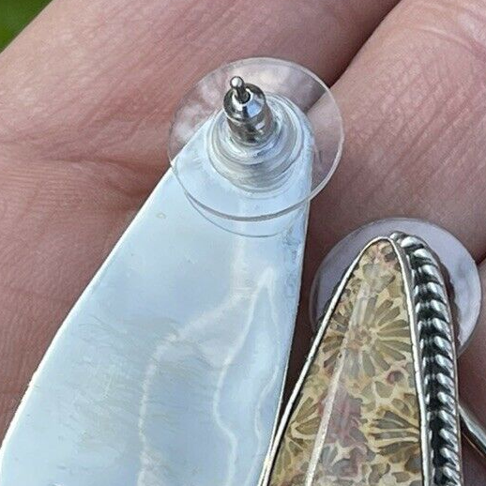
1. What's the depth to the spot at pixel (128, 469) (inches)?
6.3 inches.
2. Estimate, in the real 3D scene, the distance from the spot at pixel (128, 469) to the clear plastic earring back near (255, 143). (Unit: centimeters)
2.6 centimeters.
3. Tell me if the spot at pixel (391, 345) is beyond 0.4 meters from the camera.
Nope.
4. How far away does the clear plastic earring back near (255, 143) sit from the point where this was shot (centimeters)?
16.4 centimeters.
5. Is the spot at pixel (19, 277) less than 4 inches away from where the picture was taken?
Nope.
